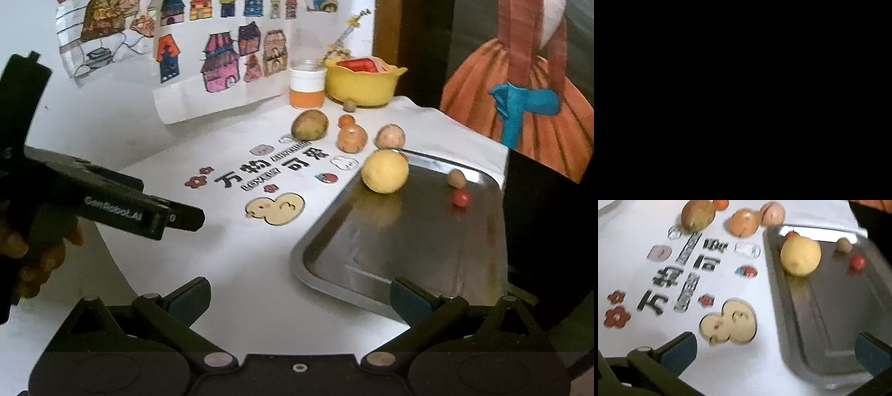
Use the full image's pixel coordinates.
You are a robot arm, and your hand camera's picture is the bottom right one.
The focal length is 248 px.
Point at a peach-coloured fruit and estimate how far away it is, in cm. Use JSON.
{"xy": [772, 214], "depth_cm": 42.8}
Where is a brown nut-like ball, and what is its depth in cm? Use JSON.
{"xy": [843, 245], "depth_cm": 41.5}
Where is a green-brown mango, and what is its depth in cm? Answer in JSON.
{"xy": [697, 214], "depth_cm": 35.2}
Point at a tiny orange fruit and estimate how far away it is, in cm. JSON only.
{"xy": [722, 202], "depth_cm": 44.9}
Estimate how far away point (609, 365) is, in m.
0.079
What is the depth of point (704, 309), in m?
0.265
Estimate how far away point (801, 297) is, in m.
0.319
